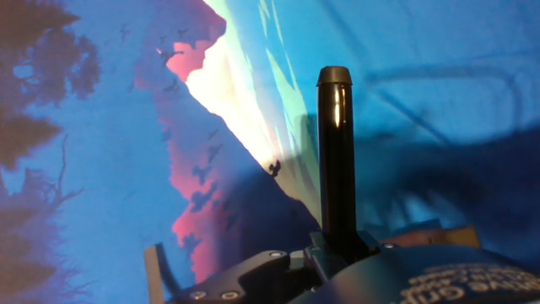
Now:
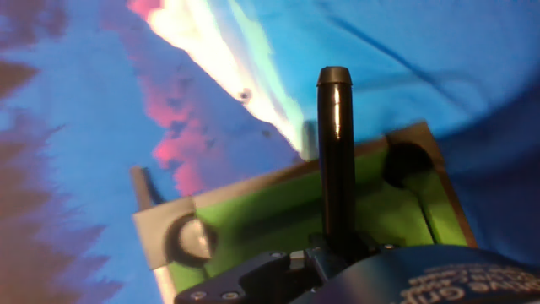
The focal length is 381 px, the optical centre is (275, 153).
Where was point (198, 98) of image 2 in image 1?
[225, 169]
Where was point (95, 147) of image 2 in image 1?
[110, 217]
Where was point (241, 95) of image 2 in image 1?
[270, 167]
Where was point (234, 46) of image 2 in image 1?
[268, 112]
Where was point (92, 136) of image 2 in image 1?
[107, 205]
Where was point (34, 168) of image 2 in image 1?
[41, 237]
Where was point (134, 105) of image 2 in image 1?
[156, 173]
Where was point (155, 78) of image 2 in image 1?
[181, 144]
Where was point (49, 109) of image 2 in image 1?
[64, 171]
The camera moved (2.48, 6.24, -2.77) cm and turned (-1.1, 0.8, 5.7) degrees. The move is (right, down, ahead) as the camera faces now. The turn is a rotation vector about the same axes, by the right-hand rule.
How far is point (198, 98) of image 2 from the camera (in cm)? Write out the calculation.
Match in image 1: (225, 169)
Lens distortion: small
Without the rotation = (225, 169) rotated by (1.1, -0.8, -5.7) degrees = (221, 167)
Disparity in y = 167 − 98 = 69 px
Pixels from centre = 167 − 153 = 14 px
Depth = (focal length × move down − pixels from centre × move ahead) ÷ disparity = (381 × 6.24 − 14 × (-2.77)) ÷ 69 = (2377.44 − (-38.78)) ÷ 69 = 2416.22 ÷ 69 = 35.0 cm
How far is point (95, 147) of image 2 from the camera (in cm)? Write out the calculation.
Match in image 1: (110, 217)
Lens distortion: small
Without the rotation = (110, 217) rotated by (1.1, -0.8, -5.7) degrees = (111, 226)
Disparity in y = 226 − 147 = 79 px
Pixels from centre = 226 − 153 = 73 px
Depth = (focal length × move down − pixels from centre × move ahead) ÷ disparity = (381 × 6.24 − 73 × (-2.77)) ÷ 79 = (2377.44 − (-202.21)) ÷ 79 = 2579.65 ÷ 79 = 32.7 cm
